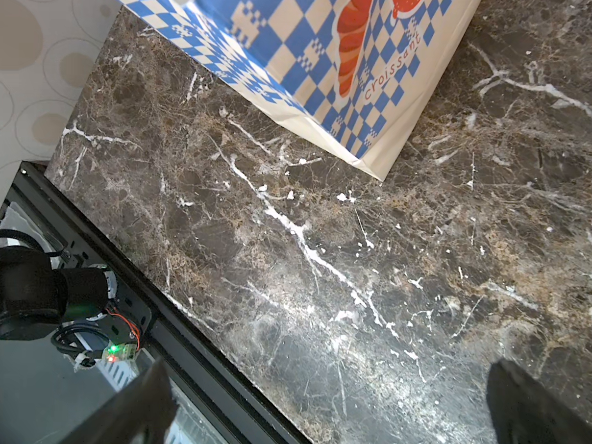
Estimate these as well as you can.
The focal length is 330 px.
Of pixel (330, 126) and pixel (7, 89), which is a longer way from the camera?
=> pixel (7, 89)
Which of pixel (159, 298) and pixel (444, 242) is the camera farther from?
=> pixel (159, 298)
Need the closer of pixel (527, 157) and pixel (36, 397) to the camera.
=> pixel (527, 157)
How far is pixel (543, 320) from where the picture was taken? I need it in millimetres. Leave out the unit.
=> 262
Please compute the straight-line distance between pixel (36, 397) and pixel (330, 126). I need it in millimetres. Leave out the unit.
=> 611
